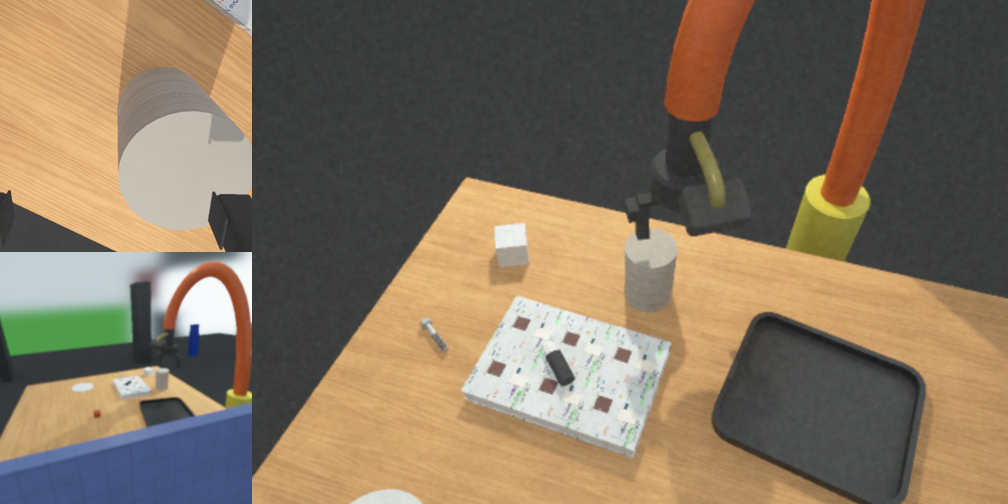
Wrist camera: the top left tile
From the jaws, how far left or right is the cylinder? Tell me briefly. Approximately 2.8 centimeters right.
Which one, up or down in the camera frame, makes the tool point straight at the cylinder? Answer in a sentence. Camera frame says up.
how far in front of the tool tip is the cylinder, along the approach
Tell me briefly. 2.3 centimeters forward.
